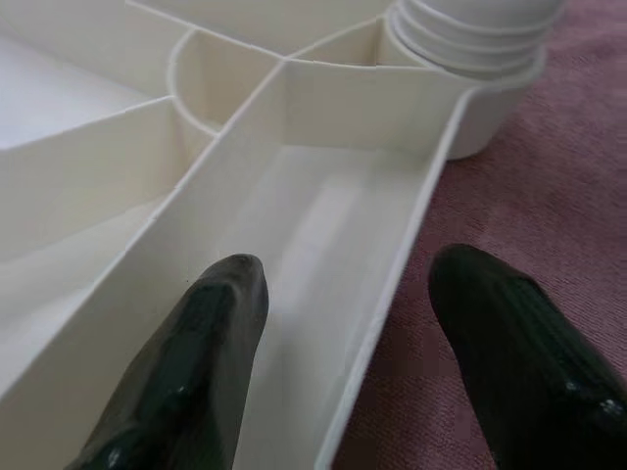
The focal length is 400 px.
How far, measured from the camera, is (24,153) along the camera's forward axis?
0.102 meters

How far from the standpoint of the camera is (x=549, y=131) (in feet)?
0.551

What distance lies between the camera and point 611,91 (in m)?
0.185

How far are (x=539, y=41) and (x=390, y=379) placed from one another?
110mm

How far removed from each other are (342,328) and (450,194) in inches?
2.73

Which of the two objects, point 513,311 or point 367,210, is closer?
point 513,311

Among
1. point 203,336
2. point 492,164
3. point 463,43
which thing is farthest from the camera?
point 492,164

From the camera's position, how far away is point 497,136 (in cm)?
16.5

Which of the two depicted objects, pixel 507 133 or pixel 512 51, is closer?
pixel 512 51

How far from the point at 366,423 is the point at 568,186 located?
118 millimetres

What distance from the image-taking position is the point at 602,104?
7.07 inches

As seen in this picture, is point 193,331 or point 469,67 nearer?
point 193,331

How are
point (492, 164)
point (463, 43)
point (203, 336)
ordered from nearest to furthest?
point (203, 336)
point (463, 43)
point (492, 164)

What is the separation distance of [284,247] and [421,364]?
0.053 metres

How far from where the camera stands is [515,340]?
0.064 metres

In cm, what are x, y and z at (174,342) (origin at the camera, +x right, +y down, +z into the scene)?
(-2.1, 1.6, 6.0)

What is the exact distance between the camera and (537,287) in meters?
0.071

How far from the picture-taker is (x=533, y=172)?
0.154m

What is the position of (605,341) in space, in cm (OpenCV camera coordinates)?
(8.6, 3.2, 11.7)

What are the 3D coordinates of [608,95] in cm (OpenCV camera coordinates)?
(13.5, -6.4, 18.4)

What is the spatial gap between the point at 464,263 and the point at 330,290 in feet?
0.151

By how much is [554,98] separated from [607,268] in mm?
88

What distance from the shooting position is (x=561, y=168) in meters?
0.157
